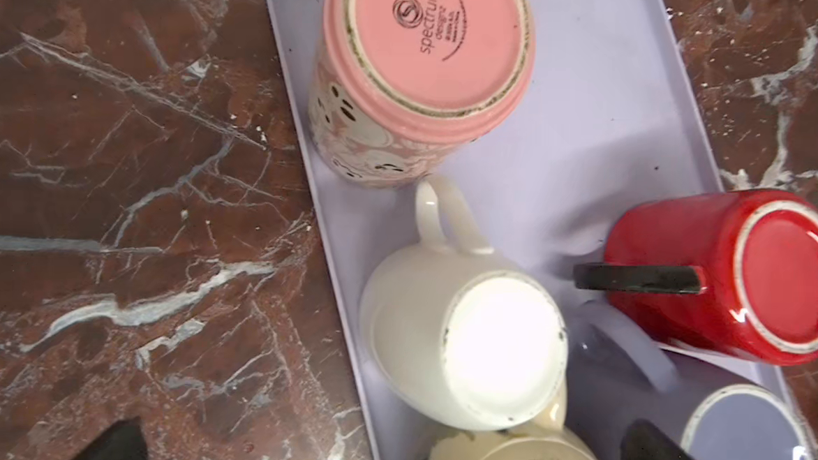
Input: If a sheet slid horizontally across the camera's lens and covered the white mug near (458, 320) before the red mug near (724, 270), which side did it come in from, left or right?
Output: Left
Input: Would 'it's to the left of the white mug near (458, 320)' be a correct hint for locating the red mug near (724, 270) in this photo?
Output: No
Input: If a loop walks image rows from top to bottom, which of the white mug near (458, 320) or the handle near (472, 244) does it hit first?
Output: The handle
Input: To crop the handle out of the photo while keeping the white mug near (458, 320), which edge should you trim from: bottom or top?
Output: Top
